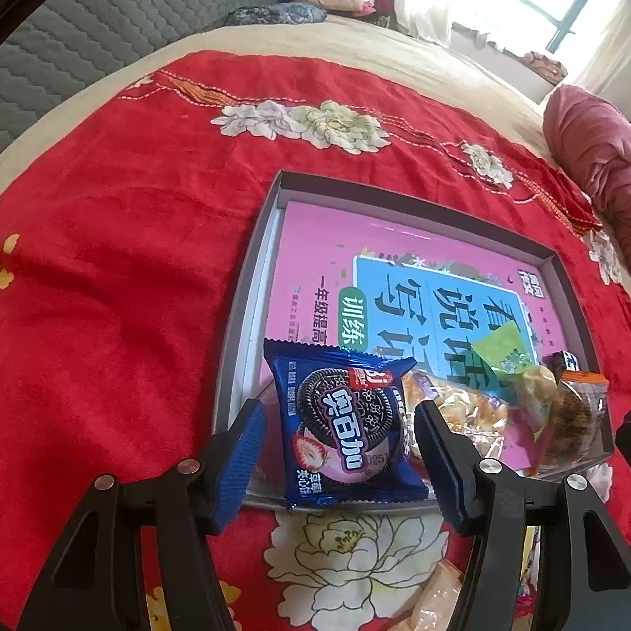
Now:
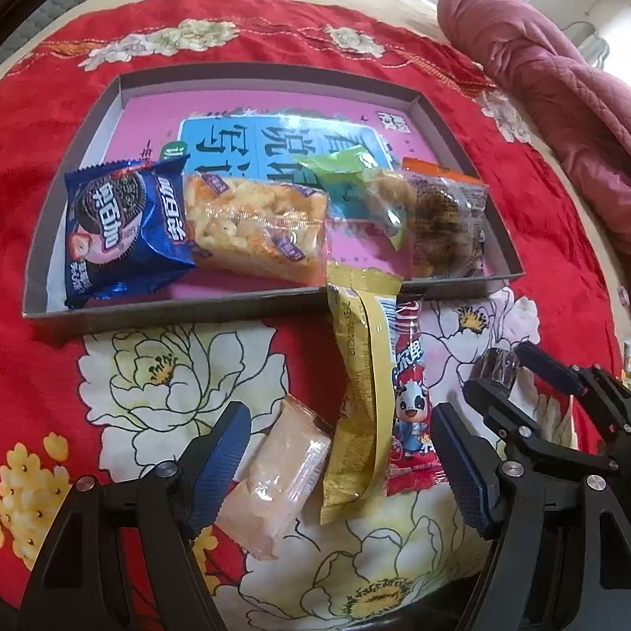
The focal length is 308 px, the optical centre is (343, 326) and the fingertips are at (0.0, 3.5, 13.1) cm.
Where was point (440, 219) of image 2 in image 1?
[575, 423]
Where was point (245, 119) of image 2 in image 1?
[416, 271]
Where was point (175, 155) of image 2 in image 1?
[356, 308]
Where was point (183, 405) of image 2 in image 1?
[360, 566]
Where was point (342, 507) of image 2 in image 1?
out of view
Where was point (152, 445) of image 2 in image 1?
[329, 596]
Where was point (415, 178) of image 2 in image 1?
[566, 385]
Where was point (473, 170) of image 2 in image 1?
[590, 342]
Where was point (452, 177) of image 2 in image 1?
[589, 380]
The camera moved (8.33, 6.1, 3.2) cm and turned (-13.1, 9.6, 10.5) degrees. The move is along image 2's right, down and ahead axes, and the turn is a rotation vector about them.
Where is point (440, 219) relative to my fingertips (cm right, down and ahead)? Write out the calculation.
Match in image 1: (575, 423)
Lens distortion: too large to triangulate
Depth ≈ 16.5 cm
Right of the camera ≈ 5.7 cm
Down from the camera ≈ -6.2 cm
From the fingertips = (right, down, depth) − fingertips = (5.7, -6.2, 16.5) − (0.0, 3.5, 13.1) = (5.7, -9.7, 3.4) cm
Between the fingers? no
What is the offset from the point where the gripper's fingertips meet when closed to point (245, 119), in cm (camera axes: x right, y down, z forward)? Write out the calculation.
Match in image 1: (416, 271)
Lens distortion: too large to triangulate
Depth ≈ 19.4 cm
Right of the camera ≈ -7.7 cm
Down from the camera ≈ -16.3 cm
From the fingertips = (right, down, depth) − fingertips = (-7.7, -16.3, 19.4) − (0.0, 3.5, 13.1) = (-7.7, -19.8, 6.3) cm
Between the fingers? no
